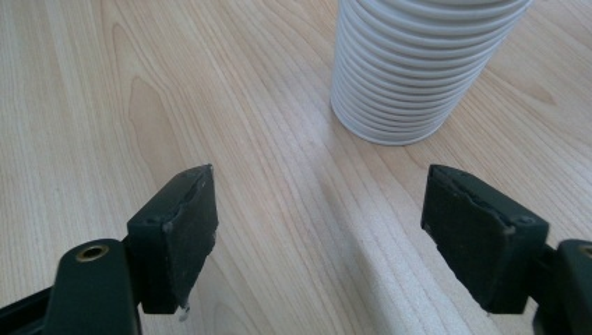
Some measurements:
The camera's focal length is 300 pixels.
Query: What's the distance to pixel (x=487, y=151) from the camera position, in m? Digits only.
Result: 0.172
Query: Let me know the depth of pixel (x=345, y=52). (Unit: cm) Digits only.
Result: 13.9
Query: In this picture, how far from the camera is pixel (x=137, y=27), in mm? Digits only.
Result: 227
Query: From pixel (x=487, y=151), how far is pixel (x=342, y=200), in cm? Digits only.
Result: 8.9
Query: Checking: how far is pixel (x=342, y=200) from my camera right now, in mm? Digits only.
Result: 165
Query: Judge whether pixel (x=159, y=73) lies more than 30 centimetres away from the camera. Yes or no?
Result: no
